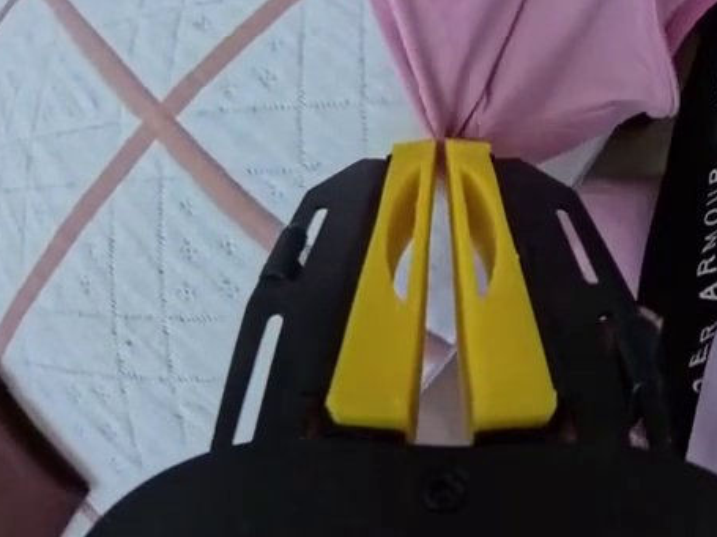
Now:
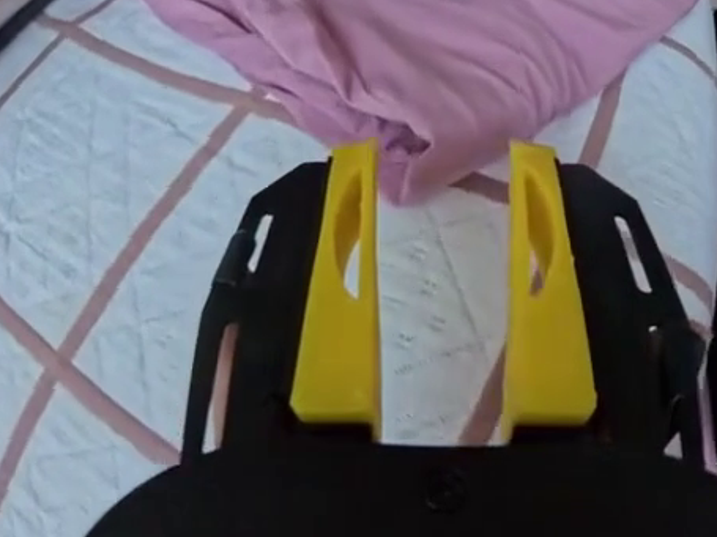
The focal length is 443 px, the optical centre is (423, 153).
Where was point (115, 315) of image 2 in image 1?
out of view
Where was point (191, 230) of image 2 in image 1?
out of view
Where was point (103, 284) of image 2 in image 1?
out of view
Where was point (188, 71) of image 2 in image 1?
out of view
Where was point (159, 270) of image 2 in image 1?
out of view
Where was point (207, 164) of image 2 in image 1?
out of view
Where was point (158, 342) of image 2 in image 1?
out of view
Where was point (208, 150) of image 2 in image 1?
out of view
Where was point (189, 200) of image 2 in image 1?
out of view
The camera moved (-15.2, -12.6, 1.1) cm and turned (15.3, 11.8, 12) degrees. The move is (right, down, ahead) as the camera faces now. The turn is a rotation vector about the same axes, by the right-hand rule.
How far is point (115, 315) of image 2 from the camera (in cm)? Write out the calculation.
Match in image 1: out of view, so can't triangulate
Depth ≈ 20.0 cm
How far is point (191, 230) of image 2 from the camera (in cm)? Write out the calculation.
Match in image 1: out of view, so can't triangulate
Depth ≈ 22.9 cm
